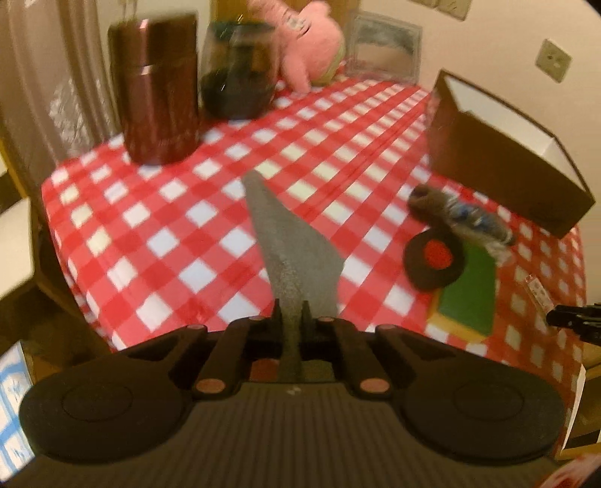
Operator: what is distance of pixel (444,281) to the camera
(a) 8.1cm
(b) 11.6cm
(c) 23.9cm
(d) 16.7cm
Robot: (c)
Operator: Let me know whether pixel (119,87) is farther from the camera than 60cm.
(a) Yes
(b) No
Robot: (b)
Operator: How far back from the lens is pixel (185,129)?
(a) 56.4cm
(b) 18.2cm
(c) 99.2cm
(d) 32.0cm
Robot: (d)
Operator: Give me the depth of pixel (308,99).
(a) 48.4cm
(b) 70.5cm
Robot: (a)
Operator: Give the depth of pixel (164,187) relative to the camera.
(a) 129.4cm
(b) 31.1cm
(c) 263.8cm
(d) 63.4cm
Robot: (b)
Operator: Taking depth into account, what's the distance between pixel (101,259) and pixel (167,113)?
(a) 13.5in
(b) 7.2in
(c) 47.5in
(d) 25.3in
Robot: (b)
